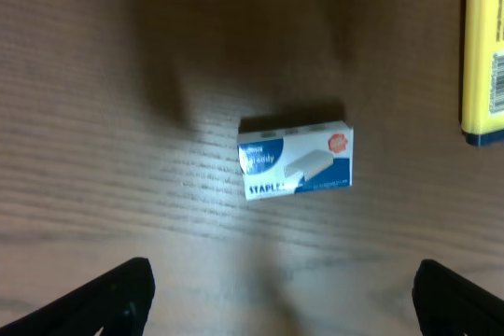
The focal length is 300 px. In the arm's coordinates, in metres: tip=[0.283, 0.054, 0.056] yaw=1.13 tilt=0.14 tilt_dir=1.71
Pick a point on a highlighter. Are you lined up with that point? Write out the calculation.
Highlighter: pixel (497, 18)
Spot straight below the gripper: (266, 197)
Error right in the image ≈ 0.096 m
Error up in the image ≈ 0.078 m
Image right, in the arm's axes = (cos(yaw), sin(yaw)) = (cos(1.13), sin(1.13)) = (0.427, 0.904)
Image up, in the arm's axes = (-sin(yaw), cos(yaw)) = (-0.904, 0.427)
Move = error right × image right + error up × image up = 0.096 × (0.427, 0.904) + 0.078 × (-0.904, 0.427) = (-0.030, 0.120) m
Goal = tip + move = (0.283, 0.054) + (-0.030, 0.120) = (0.253, 0.174) m
Distance to move = √((-0.030)² + 0.120²) = 0.124 m
Lined up (within 0.02 m)? 0.124 ≥ 0.02, so no
